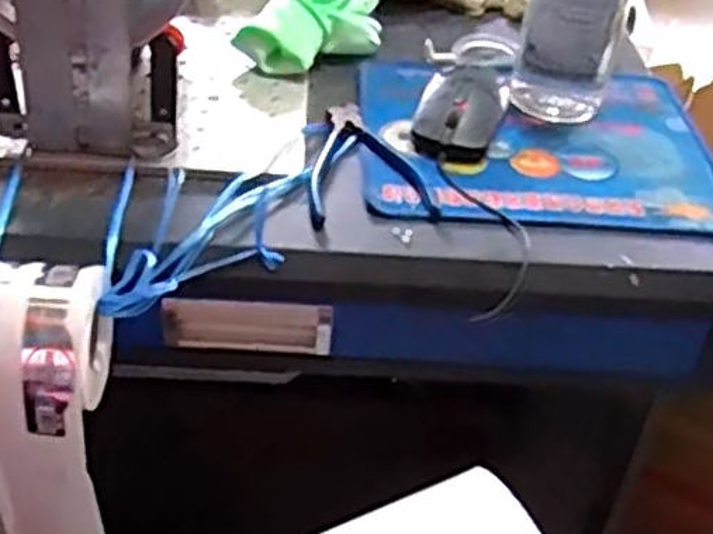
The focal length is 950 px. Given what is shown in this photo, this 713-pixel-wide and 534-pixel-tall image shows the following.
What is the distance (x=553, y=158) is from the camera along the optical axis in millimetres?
690

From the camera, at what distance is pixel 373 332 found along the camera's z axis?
2.024 feet

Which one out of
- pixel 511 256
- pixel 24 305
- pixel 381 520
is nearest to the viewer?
pixel 381 520

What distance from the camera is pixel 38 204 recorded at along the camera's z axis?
0.603 meters

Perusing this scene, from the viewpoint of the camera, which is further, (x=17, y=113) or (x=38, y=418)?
(x=17, y=113)

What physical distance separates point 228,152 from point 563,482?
47.1 centimetres

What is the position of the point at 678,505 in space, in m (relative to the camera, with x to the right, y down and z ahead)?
(0.327, 0.242, 0.996)

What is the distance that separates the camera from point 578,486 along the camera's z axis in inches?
36.11

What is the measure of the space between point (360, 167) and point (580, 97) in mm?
192

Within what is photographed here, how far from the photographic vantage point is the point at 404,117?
722 mm

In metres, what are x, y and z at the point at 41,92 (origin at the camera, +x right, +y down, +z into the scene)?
(-0.206, -0.114, 0.608)

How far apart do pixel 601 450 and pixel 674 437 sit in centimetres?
11.5

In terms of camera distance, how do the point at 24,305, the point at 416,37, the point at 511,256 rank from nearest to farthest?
1. the point at 24,305
2. the point at 511,256
3. the point at 416,37

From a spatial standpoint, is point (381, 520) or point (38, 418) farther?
point (38, 418)

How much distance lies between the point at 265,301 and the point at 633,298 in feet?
0.765

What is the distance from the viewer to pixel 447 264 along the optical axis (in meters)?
0.597

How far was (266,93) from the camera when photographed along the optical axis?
0.721 metres

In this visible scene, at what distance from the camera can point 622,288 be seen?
1.992 feet

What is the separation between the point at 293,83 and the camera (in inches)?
29.01

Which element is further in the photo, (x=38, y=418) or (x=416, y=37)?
(x=416, y=37)

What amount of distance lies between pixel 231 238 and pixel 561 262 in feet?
0.682

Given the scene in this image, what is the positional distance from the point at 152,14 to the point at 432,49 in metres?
0.291

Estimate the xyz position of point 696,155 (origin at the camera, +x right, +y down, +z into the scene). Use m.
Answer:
(0.252, -0.083, 0.712)
